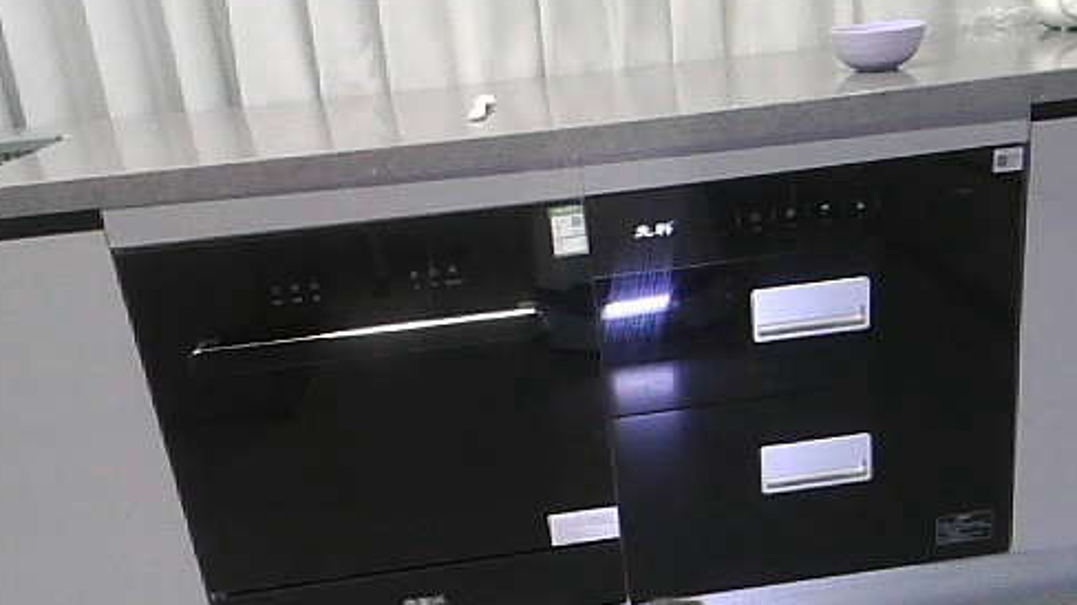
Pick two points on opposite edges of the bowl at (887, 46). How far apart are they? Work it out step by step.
Physical size ≈ 11.2 cm
Edge pixels: (835, 46), (919, 46)
Size in the image = 919 - 835 = 84 px
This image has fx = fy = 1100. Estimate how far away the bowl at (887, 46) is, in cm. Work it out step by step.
Distance = focal length · physical size / size in the image = 1100 · 11.2 / 84 = 146.7 cm
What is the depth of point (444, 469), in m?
1.507
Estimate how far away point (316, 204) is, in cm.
135.2
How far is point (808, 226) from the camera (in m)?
1.440
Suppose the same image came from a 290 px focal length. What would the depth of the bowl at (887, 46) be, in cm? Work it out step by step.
Distance = focal length · physical size / size in the image = 290 · 11.2 / 84 = 38.7 cm
